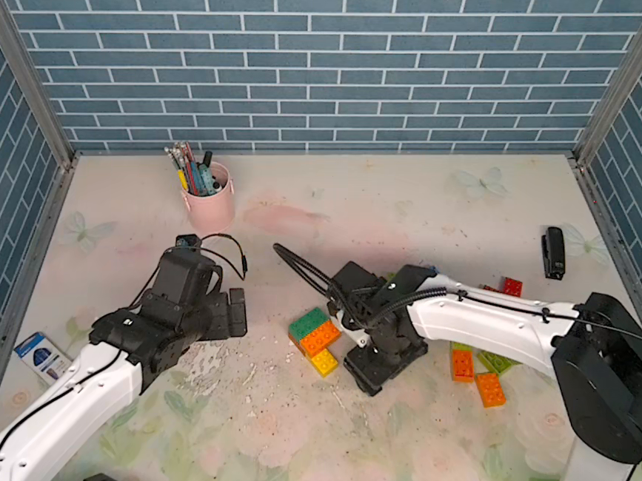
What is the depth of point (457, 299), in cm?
59.6
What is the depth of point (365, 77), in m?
1.112
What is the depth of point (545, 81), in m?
1.123
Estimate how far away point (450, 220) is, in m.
1.121
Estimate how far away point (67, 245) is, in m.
1.082
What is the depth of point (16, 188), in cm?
106.8
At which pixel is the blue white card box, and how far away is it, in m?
(27, 345), 0.923 m
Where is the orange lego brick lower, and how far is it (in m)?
(463, 365), 0.908 m
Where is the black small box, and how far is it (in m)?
(550, 246), 1.044 m
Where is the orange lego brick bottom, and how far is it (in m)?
(492, 393), 0.873 m
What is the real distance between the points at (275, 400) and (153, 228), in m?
0.442
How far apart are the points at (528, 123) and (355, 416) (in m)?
0.750
